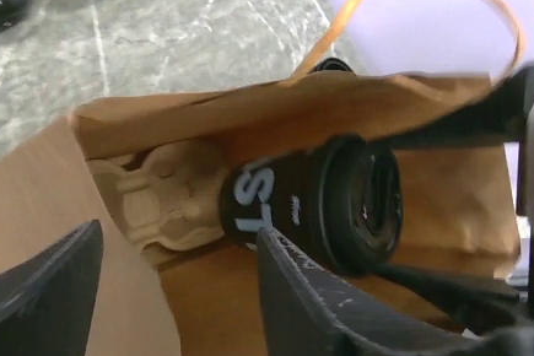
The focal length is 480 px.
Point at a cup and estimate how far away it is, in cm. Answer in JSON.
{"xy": [330, 195], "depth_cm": 26.7}
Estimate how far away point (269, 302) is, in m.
0.13
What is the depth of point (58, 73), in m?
0.50
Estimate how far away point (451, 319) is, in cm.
23.9
